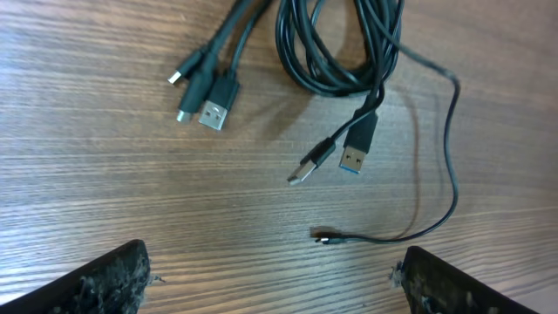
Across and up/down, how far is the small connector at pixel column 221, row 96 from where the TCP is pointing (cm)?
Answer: left 3.1 cm; up 3.4 cm
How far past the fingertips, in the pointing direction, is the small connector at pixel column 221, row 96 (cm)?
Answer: 8.3 cm
